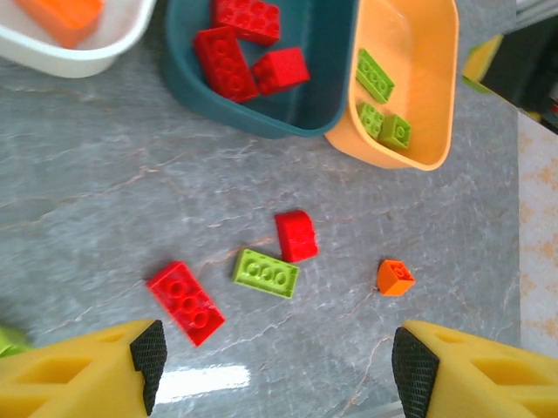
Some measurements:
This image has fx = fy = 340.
### If a laser pointer held at the small orange brick at <395, 277> put its dot on the red square, in which direction across the image was it shining, right or left?
left

### Someone behind the camera has a finger on the red square. Should I tell them to slide it left or right to reach the small orange brick at <395, 277>?
right

